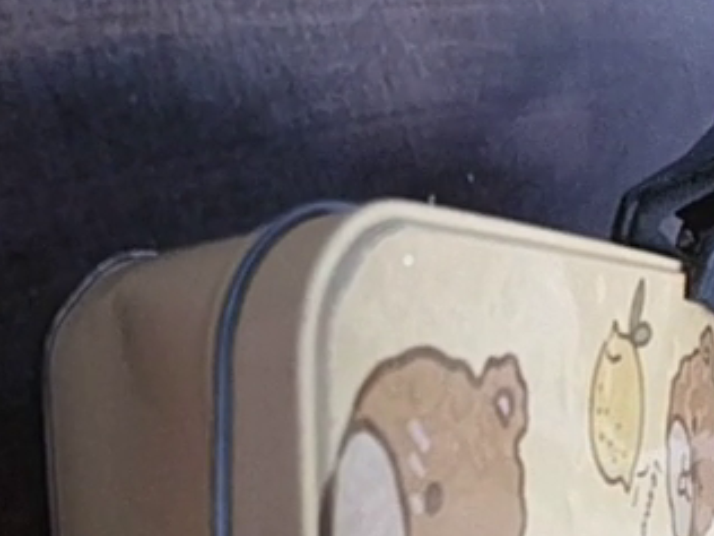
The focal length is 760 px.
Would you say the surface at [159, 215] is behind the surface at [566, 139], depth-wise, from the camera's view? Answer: No.
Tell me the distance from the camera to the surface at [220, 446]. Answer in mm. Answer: 80 mm.
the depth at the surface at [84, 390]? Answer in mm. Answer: 102 mm.
